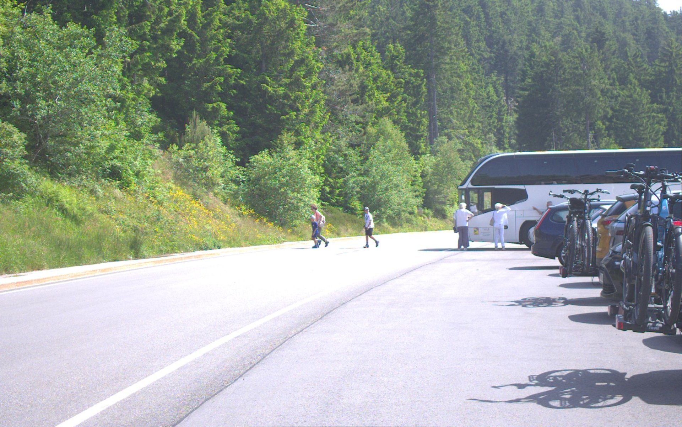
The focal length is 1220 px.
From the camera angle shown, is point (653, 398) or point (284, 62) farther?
point (284, 62)

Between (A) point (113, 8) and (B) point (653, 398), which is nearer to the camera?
(B) point (653, 398)

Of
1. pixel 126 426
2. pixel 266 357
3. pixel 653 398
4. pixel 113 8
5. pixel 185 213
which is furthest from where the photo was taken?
pixel 113 8

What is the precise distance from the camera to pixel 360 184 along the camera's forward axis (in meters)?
79.6

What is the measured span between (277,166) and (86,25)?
22.4m

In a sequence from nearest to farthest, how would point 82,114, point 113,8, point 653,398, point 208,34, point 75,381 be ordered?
point 653,398 < point 75,381 < point 82,114 < point 113,8 < point 208,34

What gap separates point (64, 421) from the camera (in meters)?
8.52

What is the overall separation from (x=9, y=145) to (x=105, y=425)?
94.3ft

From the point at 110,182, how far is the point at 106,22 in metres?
7.33

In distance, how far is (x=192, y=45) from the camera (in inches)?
2637

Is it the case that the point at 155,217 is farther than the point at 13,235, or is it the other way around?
the point at 155,217

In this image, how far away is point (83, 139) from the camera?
1736 inches

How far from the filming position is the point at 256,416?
27.7 feet

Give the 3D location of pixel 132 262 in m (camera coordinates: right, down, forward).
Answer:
(-5.46, 1.41, 32.20)

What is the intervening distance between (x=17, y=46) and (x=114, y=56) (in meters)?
3.27

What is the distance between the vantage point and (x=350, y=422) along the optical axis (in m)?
8.13

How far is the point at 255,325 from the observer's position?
14895mm

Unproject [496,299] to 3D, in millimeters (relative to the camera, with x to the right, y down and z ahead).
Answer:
(2374, 1346, 18353)

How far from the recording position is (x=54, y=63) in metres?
41.0

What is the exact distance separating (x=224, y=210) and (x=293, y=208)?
8181 mm

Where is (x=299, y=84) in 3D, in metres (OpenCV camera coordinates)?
(-2.26, -7.10, 70.07)

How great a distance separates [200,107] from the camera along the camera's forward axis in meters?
68.5

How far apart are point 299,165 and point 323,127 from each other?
7883 millimetres
